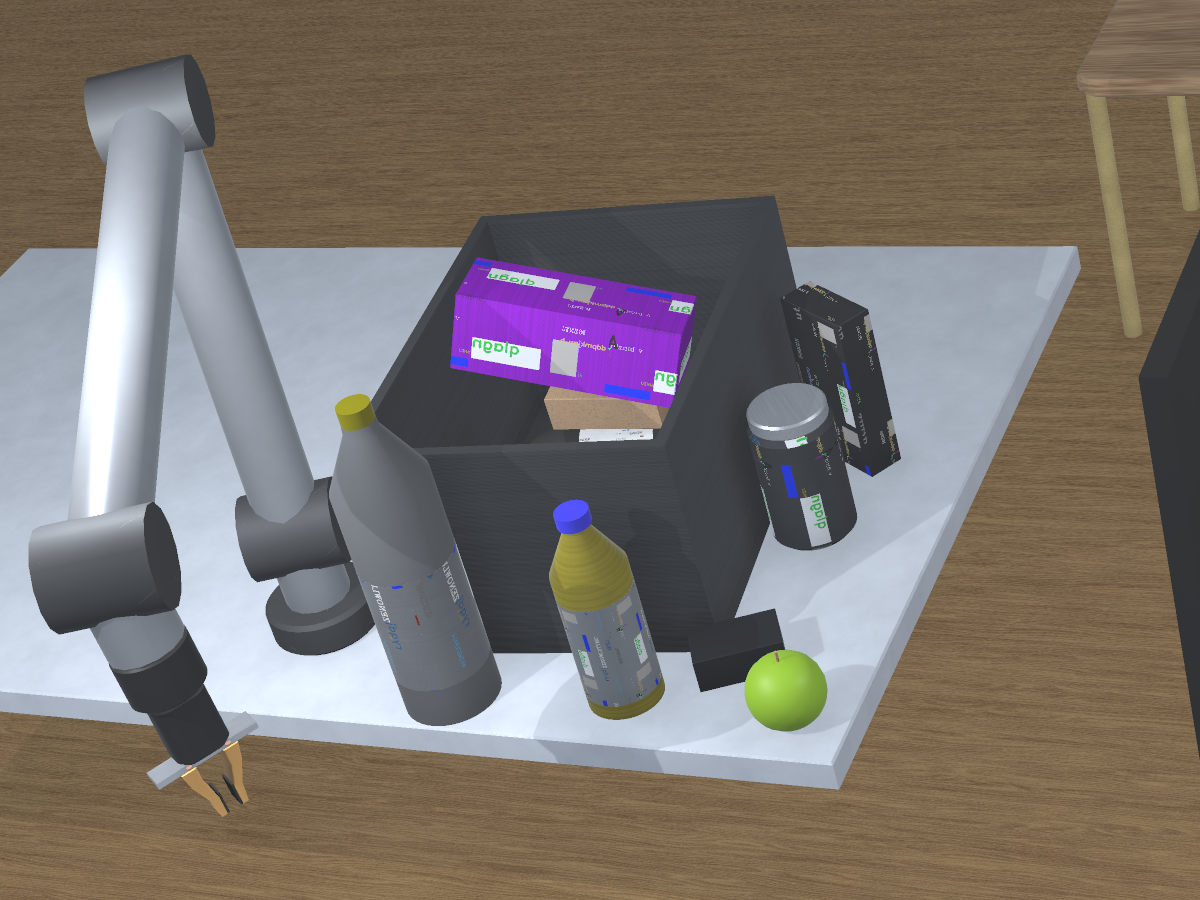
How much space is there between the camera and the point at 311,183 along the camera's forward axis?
17.841 ft

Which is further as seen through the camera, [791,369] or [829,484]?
[791,369]

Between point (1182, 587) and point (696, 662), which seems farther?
point (696, 662)

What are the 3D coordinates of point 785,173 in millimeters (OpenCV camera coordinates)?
(341, -508, 4991)

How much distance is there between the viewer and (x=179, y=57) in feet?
7.42

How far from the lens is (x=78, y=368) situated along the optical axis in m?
3.06

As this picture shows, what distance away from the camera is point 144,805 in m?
3.90

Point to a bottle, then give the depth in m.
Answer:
(410, 571), 2.270 m

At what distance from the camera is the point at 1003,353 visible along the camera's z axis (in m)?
2.63

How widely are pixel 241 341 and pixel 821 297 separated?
52.7cm

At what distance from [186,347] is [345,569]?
24.49 inches

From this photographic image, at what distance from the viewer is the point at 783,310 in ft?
8.18

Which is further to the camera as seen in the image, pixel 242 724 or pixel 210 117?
pixel 210 117

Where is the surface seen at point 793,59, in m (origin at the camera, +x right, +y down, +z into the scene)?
(0.382, -0.772, 5.371)

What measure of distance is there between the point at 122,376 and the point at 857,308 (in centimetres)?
71.1

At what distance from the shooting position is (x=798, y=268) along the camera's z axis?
2.86m

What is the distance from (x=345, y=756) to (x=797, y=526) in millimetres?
1597

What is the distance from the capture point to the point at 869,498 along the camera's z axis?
248.6cm

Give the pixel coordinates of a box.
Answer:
(843, 372)
